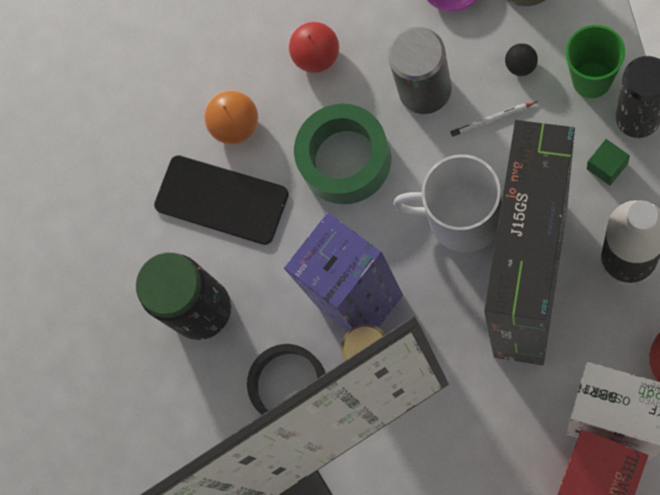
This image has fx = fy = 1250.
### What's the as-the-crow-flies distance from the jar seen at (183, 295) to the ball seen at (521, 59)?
approximately 0.49 m

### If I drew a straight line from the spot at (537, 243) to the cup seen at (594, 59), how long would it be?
approximately 0.41 m

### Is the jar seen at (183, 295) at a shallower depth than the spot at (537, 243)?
nope

